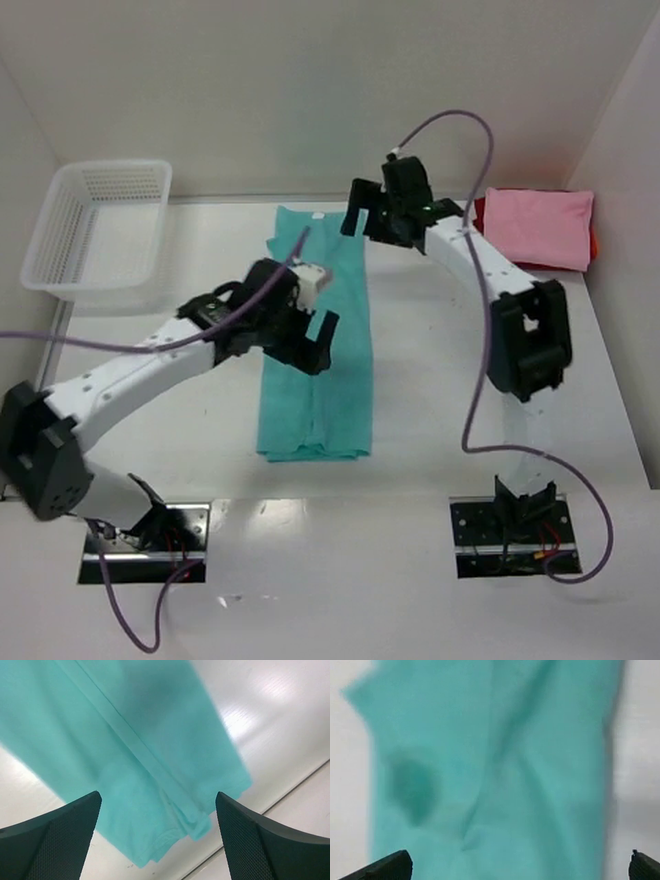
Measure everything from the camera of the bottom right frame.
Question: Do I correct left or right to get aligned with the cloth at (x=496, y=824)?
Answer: left

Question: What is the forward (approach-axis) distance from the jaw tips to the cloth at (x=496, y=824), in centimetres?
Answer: 10.7 cm

